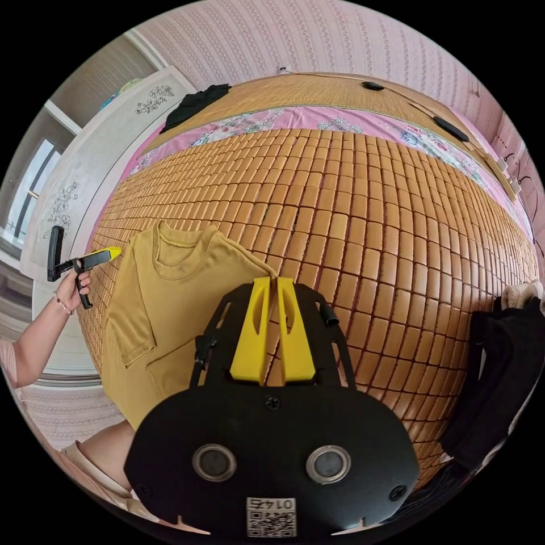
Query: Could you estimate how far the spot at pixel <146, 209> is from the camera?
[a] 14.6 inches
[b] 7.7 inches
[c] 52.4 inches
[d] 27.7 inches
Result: a
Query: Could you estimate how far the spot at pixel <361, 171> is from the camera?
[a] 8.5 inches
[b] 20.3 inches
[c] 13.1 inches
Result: a
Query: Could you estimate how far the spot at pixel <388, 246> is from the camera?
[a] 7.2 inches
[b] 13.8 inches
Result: a
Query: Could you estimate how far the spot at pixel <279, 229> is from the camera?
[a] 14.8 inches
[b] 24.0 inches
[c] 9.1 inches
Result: c
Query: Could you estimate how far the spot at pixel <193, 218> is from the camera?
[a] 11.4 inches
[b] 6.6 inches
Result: a
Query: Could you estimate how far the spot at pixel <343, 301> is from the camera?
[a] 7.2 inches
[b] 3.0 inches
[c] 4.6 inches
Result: a
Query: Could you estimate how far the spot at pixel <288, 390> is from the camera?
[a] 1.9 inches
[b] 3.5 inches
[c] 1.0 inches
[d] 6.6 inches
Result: a
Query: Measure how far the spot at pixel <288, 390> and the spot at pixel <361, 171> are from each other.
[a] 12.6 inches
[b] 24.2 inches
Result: a
